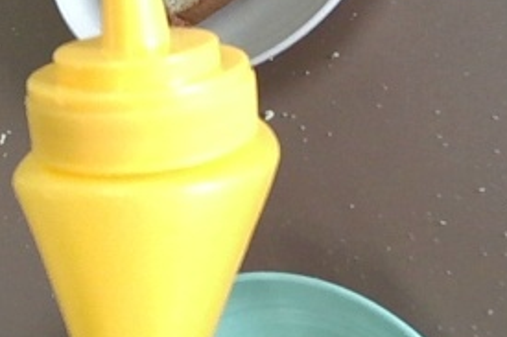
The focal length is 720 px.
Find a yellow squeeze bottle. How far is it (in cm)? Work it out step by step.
Location: (141, 183)
Endpoints: (13, 183), (245, 248)
Size in pixels = √((245 − 13)² + (248 − 183)²) = 241 px
True size ≈ 3.9 cm
Distance = focal length × true size ÷ size in pixels = 720 × 3.9 ÷ 241 = 11.7 cm
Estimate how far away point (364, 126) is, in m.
0.319
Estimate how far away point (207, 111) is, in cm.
11.2
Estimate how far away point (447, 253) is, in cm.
29.3
